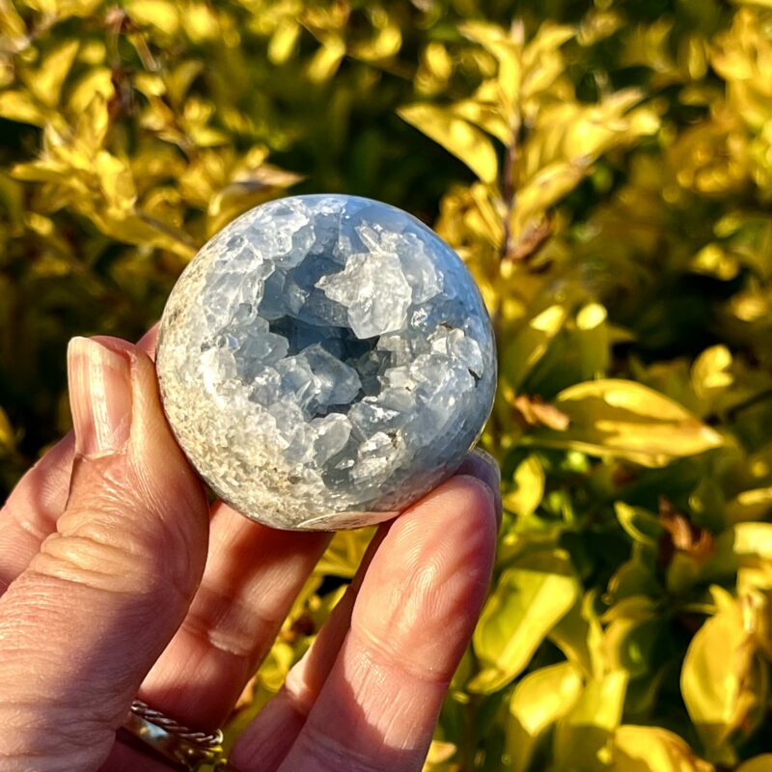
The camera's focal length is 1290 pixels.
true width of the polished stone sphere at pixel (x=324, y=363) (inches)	2.0
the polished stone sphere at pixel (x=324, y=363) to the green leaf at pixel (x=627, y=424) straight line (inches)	2.9
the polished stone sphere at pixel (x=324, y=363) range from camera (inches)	7.6
